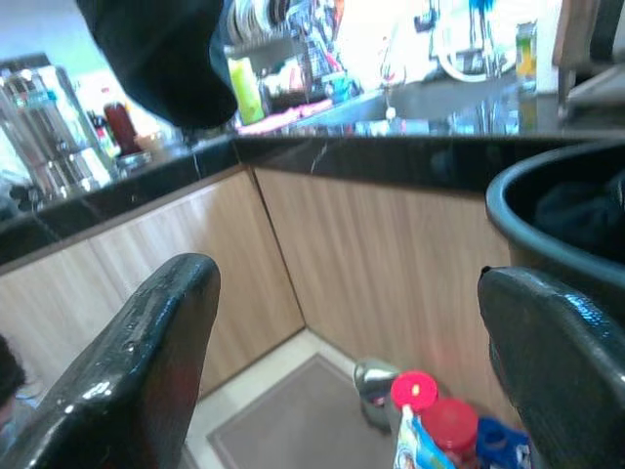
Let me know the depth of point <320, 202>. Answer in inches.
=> ~37 inches.
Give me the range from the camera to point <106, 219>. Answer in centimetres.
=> ~100 centimetres.
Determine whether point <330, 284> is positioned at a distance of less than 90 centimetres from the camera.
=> No.
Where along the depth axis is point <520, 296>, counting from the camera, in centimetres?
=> ~8 centimetres.
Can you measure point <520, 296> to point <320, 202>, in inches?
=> ~34 inches.
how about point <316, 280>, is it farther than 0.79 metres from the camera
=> Yes.
